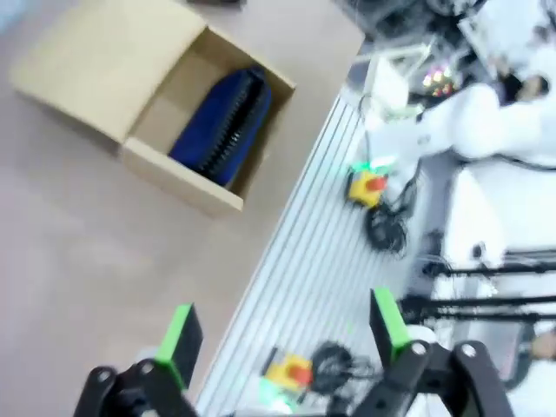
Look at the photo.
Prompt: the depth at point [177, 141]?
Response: Point [177, 141] sits 0.452 meters from the camera.

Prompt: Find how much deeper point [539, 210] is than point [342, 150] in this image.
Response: Depth-wise, point [539, 210] exceeds point [342, 150] by 1.161 meters.

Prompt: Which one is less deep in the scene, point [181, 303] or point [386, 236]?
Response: Comparing how far point [181, 303] and point [386, 236] are from the camera, the nearer is point [181, 303].

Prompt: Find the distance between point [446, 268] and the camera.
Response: From where the picture was taken, point [446, 268] is about 0.948 meters away.

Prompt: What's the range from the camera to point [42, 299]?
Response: Point [42, 299] appears at a camera distance of 0.323 meters.

